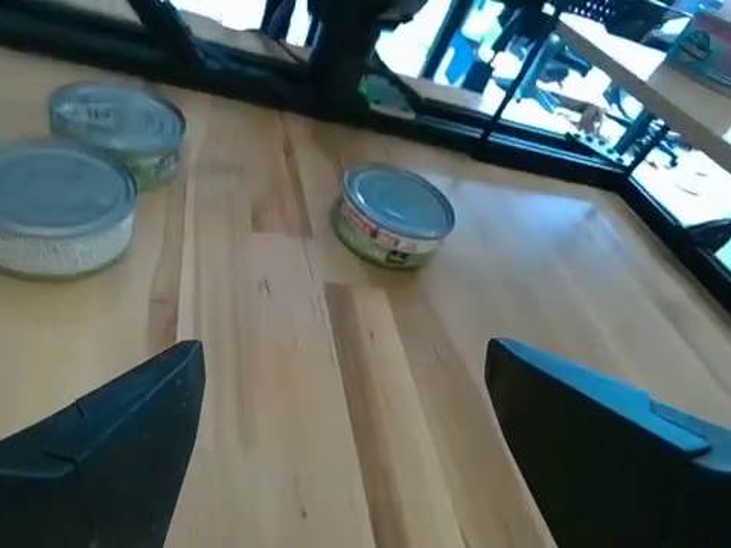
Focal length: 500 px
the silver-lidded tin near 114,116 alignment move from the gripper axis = 13.9 cm left / 3.9 cm up
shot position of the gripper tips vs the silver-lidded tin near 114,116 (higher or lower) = lower
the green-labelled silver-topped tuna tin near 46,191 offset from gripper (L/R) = 14.7 cm left
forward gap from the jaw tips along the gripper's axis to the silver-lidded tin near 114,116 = 24.8 cm
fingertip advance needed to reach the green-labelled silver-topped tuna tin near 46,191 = 16.0 cm
